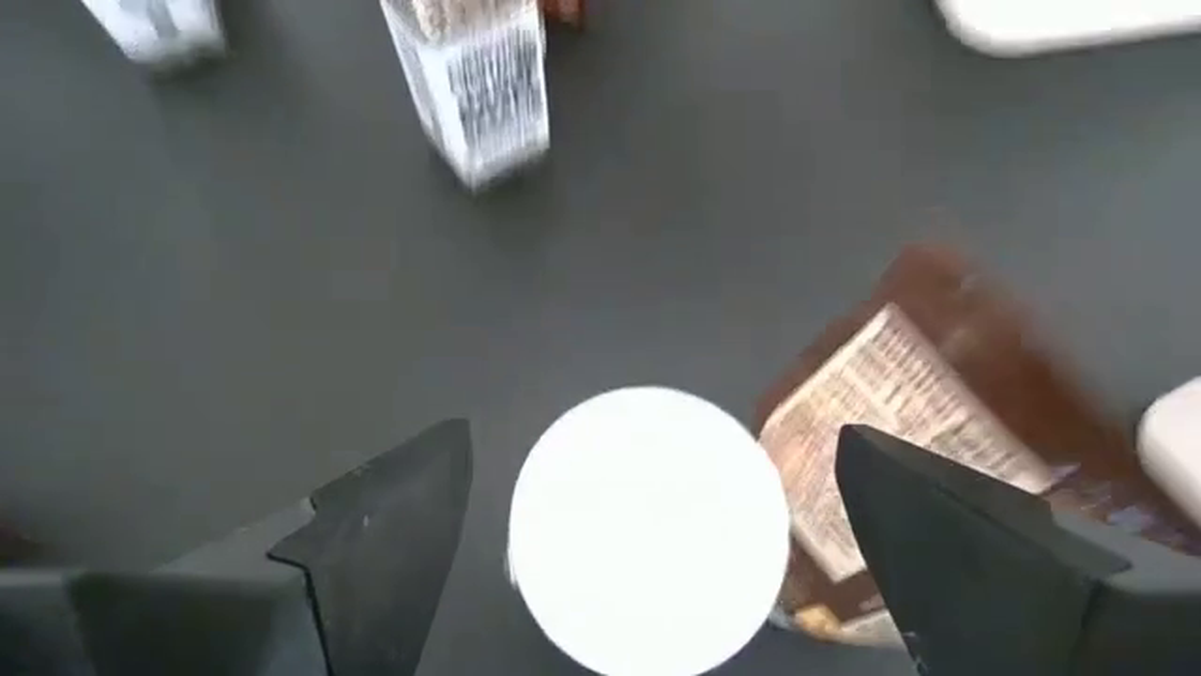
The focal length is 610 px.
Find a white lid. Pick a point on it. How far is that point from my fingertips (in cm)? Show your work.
Where the fingertips would meet: pixel (661, 445), depth ≈ 10.9 cm
White lid: pixel (648, 519), depth ≈ 10.0 cm
Forward = object depth - fingertip depth = 10.0 - 10.9 = -0.9 cm
Right of the fingertips ≈ -0.3 cm
Down from the fingertips ≈ 1.0 cm
Straight-line distance = √(forward² + right² + down²) = √((-0.9)² + (-0.3)² + 1.0²) = 1.4 cm
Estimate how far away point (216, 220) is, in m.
0.25
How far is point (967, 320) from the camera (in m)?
0.10
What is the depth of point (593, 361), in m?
0.23
